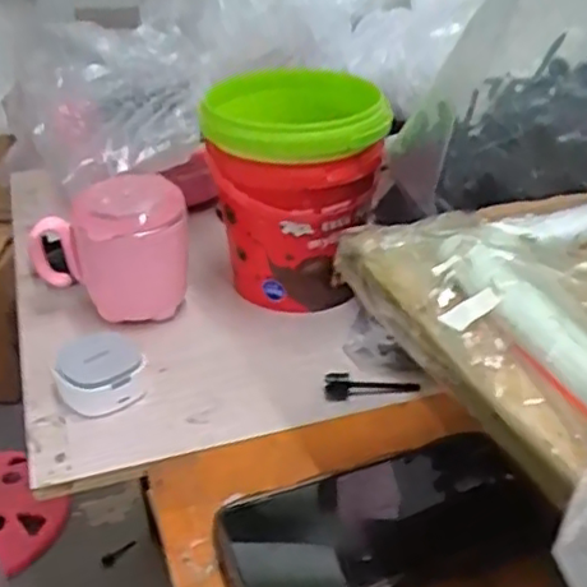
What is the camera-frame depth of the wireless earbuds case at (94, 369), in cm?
49.9
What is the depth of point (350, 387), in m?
0.498
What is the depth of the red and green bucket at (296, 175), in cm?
57.4
